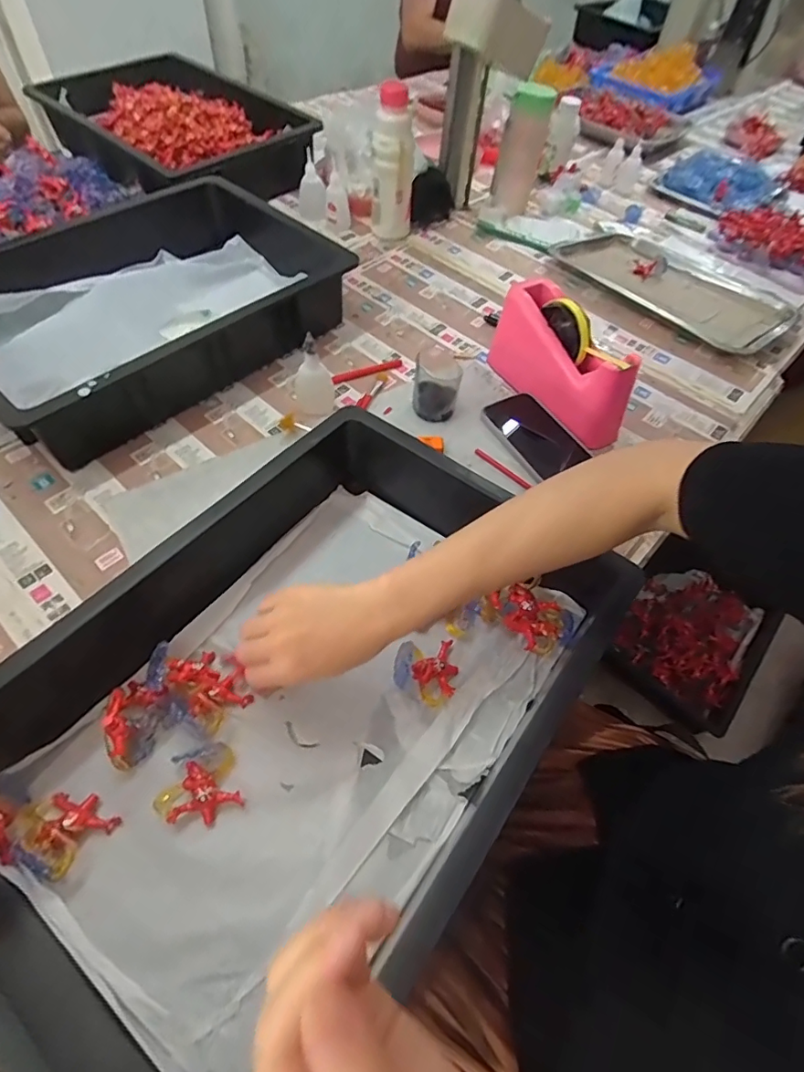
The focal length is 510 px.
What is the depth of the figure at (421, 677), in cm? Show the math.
Endpoints: (441, 641), (441, 705)
Physical size ~ 5.3 cm
Size in the image = 705 - 641 = 64 px
Depth = focal length * physical size / size in the image = 510 * 5.3 / 64 = 42.2 cm
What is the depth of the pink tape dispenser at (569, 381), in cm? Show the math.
Endpoints: (501, 310), (625, 411)
Physical size ~ 19.0 cm
Size in the image = sqrt((625 - 501)**2 + (411 - 310)**2) = 160 px
Depth = focal length * physical size / size in the image = 510 * 19.0 / 160 = 60.6 cm
